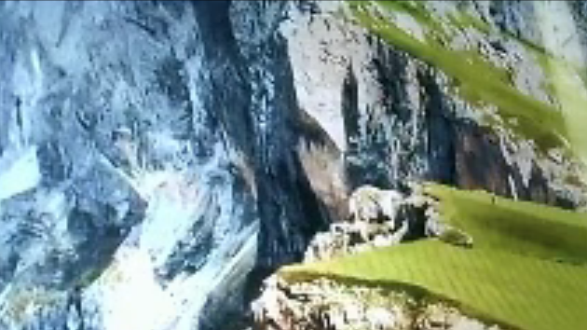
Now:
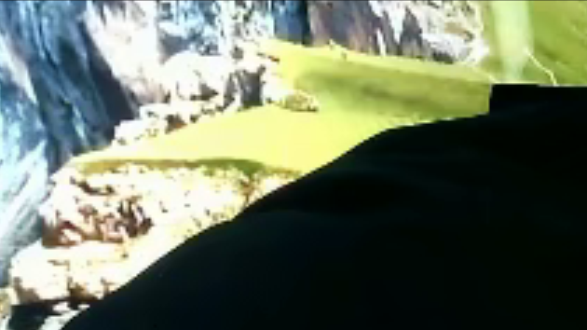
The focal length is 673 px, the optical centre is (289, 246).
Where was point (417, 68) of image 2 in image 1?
[544, 208]
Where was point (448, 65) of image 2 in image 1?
[570, 208]
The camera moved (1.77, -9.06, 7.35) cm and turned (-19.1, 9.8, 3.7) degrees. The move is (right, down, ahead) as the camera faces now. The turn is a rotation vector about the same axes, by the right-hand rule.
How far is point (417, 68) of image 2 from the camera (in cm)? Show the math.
Match in image 1: (544, 208)
Lens distortion: small
Without the rotation = (544, 208) rotated by (19.1, -9.8, -3.7) degrees = (423, -37)
Disparity in y = -37 - 68 = -105 px
Pixels from centre = -37 - 246 = -283 px
Depth = (focal length * move down - pixels from centre * move ahead) / disparity = (673 * (-9.06) - (-283) * 7.35) / (-105) = (-6097.38 - (-2080.05)) / (-105) = -4017.33 / (-105) = 38.3 cm
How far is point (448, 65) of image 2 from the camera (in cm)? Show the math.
Match in image 1: (570, 208)
Lens distortion: small
Without the rotation = (570, 208) rotated by (19.1, -9.8, -3.7) degrees = (448, -37)
Disparity in y = -37 - 65 = -102 px
Pixels from centre = -37 - 246 = -283 px
Depth = (focal length * move down - pixels from centre * move ahead) / disparity = (673 * (-9.06) - (-283) * 7.35) / (-102) = (-6097.38 - (-2080.05)) / (-102) = -4017.33 / (-102) = 39.4 cm
